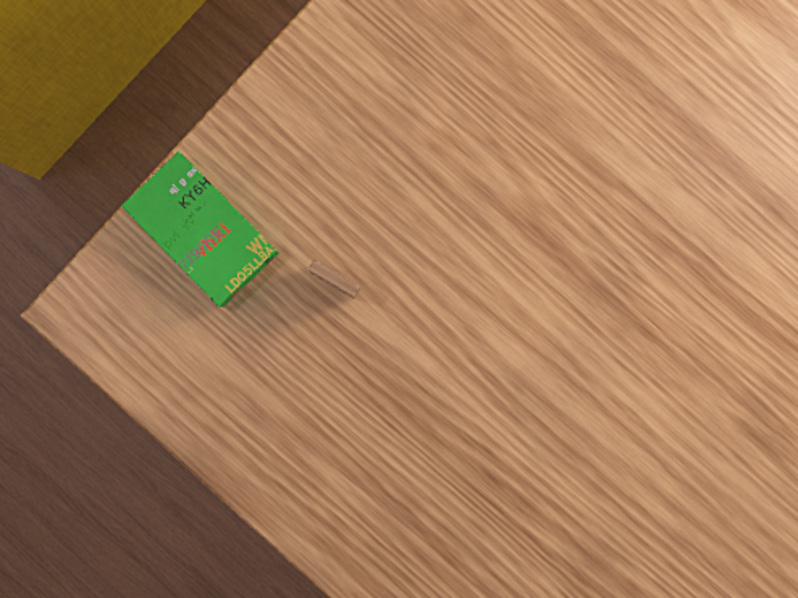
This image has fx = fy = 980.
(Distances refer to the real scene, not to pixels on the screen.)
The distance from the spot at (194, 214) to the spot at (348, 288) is 126 mm.
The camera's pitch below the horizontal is 88°.
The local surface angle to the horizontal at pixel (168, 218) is 0°.
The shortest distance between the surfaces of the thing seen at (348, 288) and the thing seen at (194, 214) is 28 mm.
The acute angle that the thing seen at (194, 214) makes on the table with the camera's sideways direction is 45°.
